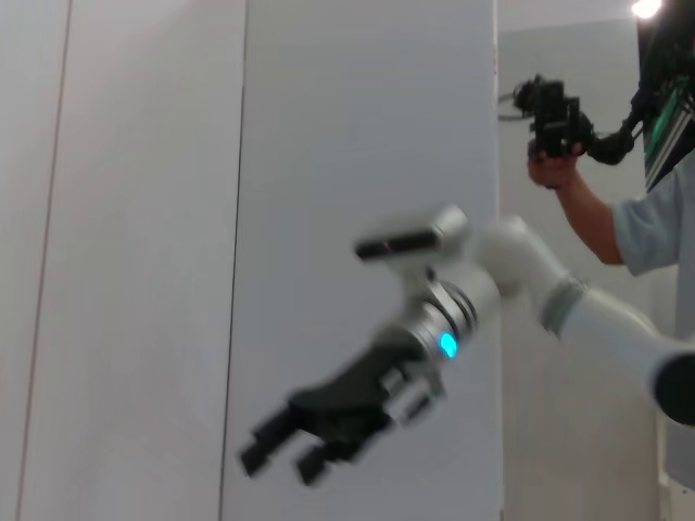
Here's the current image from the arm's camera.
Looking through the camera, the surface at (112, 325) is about 27.9 in away.
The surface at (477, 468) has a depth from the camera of 34.1 in.
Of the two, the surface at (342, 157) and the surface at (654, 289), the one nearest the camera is the surface at (342, 157).
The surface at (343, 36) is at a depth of 40.3 in.
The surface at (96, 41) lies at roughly 27.2 in from the camera.
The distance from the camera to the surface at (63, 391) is 25.1 in.
